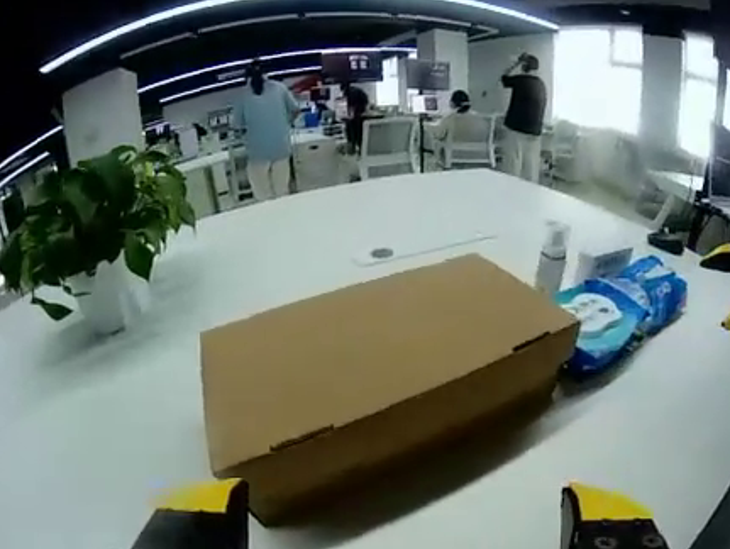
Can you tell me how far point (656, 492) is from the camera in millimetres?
179

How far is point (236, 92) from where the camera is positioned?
5.599 meters

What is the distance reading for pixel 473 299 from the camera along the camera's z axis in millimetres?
302

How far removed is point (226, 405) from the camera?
22.0 centimetres

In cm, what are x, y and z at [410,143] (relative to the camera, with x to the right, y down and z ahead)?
(32.8, -102.1, 261.7)

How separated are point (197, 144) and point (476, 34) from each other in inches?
187.87

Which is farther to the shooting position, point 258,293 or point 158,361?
point 258,293

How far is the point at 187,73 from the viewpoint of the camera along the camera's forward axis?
4.837m

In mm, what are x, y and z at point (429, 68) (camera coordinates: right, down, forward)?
(593, -2168, 3238)

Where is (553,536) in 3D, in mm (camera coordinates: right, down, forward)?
(132, 186, 178)

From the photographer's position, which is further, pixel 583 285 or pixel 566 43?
pixel 566 43

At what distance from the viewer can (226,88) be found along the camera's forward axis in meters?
5.528

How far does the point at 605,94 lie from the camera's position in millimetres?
3477

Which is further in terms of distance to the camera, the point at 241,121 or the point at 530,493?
the point at 241,121

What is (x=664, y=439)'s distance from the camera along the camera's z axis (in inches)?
8.71

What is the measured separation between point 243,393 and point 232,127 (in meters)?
2.852

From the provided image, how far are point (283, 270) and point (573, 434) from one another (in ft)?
1.664

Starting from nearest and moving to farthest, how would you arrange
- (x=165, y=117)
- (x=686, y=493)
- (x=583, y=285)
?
1. (x=686, y=493)
2. (x=583, y=285)
3. (x=165, y=117)

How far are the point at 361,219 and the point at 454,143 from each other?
2628mm

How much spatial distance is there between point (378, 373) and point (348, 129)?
2734mm

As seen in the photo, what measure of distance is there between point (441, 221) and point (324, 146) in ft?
8.023

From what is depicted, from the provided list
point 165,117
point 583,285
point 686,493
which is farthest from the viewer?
point 165,117

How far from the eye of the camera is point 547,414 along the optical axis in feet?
0.925
